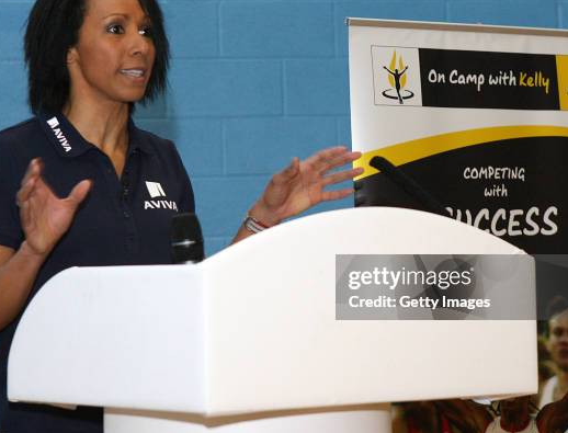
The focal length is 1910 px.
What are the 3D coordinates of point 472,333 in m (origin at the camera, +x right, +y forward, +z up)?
(0.21, 2.09, -0.13)

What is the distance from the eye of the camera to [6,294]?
110 inches

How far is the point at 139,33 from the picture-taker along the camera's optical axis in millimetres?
3680

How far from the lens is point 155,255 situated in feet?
10.6

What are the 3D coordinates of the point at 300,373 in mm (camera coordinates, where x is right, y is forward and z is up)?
(17, 1855, -152)

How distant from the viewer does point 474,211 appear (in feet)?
20.6

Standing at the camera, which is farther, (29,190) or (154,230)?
(154,230)

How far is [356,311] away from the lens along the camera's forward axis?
1.94m

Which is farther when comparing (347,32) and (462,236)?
(347,32)

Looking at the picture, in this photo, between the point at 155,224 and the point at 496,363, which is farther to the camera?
the point at 155,224

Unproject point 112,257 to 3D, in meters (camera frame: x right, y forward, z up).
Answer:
(-0.28, 3.12, -0.07)

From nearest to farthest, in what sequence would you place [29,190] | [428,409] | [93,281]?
1. [93,281]
2. [29,190]
3. [428,409]

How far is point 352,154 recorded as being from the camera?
328 cm

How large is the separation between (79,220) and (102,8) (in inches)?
27.6

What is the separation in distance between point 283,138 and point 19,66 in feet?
3.15

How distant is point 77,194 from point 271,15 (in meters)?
4.31

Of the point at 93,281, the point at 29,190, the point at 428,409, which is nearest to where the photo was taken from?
the point at 93,281

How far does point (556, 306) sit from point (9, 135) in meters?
3.43

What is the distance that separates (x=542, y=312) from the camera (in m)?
6.40

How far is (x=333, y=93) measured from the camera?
22.2 feet

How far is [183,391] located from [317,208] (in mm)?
4983

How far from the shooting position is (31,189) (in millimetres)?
2490

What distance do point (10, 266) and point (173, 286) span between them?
923 mm
